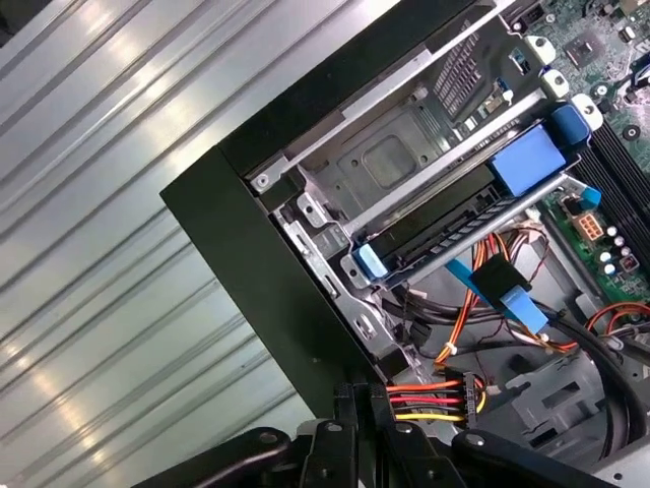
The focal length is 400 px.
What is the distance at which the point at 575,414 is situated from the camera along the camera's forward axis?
325 mm

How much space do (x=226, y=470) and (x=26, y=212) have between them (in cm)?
40.1

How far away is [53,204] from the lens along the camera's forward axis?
37.8 centimetres

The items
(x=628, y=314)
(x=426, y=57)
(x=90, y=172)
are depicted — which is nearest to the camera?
(x=426, y=57)

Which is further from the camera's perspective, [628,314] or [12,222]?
[12,222]

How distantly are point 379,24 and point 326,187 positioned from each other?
0.182 metres

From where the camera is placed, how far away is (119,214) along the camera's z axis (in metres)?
0.373

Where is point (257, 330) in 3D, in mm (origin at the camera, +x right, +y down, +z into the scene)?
(-30, 37, 181)

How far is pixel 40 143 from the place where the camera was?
1.227 ft

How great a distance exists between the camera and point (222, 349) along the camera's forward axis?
1.210 feet

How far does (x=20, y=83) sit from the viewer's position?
1.213 ft

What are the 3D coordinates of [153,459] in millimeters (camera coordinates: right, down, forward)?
(-164, 201, 381)

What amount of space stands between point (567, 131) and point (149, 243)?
33.6 cm

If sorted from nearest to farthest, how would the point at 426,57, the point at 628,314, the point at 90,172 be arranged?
the point at 426,57 < the point at 628,314 < the point at 90,172

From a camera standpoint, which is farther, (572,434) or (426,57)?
(572,434)

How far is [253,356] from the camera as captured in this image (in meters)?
0.366

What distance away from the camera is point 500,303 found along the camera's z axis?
0.436ft

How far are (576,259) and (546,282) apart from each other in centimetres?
2.8

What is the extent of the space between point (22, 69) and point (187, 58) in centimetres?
15.9

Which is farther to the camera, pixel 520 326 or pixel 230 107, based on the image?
pixel 230 107

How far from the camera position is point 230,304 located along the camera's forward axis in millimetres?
366

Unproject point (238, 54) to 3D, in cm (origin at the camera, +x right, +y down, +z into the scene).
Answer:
(-7.6, -17.0, 34.9)

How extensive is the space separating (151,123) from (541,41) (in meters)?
0.315
